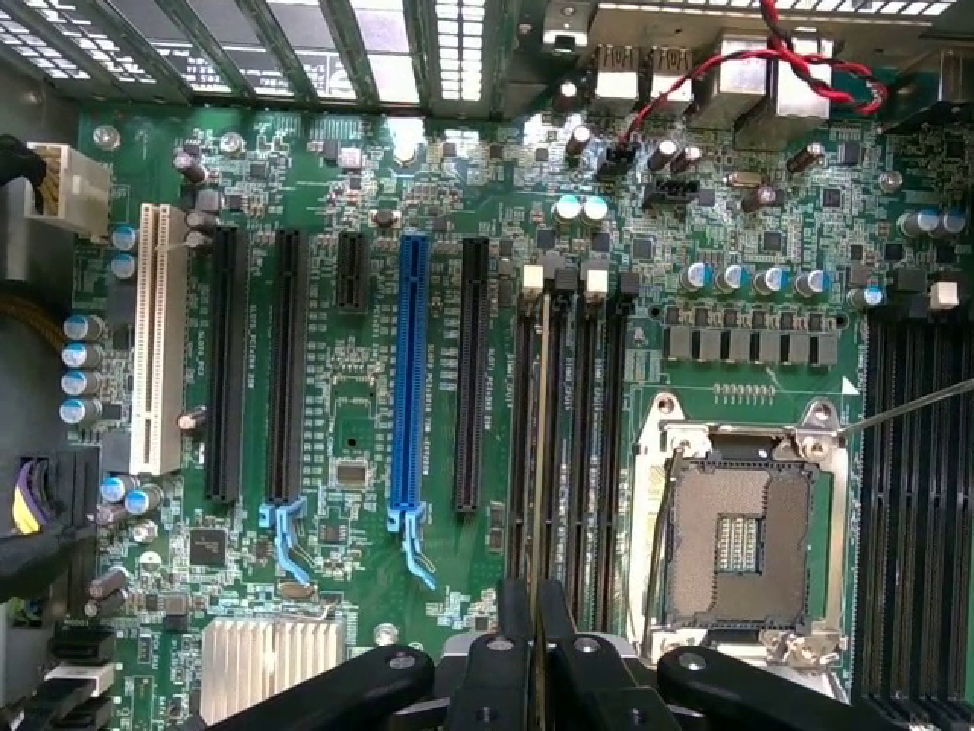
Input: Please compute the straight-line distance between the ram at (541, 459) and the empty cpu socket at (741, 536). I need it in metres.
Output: 0.077 metres
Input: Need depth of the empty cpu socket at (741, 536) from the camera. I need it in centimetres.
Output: 20.9 centimetres
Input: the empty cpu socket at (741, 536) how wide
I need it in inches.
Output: 1.9 inches
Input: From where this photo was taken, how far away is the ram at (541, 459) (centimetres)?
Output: 20.1 centimetres
